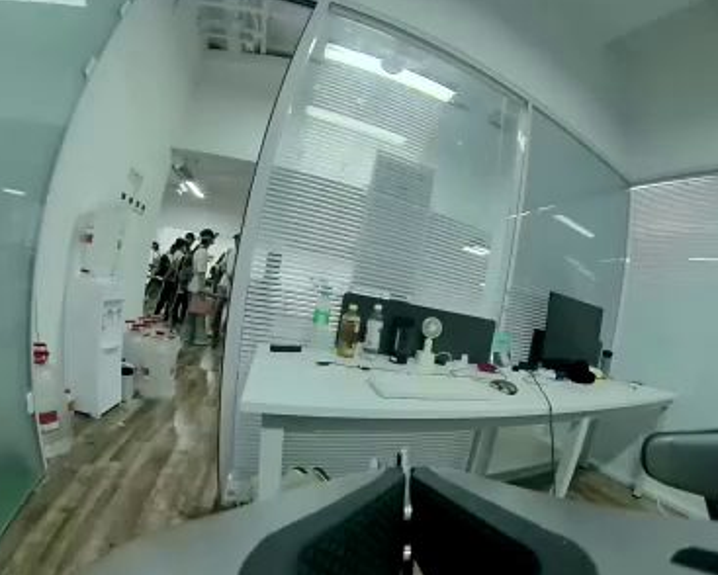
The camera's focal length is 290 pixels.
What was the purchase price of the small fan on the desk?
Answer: The photo cannot show that.
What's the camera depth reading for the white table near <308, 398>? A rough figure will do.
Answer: approx. 62 centimeters
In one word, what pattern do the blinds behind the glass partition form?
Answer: Stripes
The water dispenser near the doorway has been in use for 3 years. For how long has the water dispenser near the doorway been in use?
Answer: 3 years
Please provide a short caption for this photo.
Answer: Office desk beside an open doorway
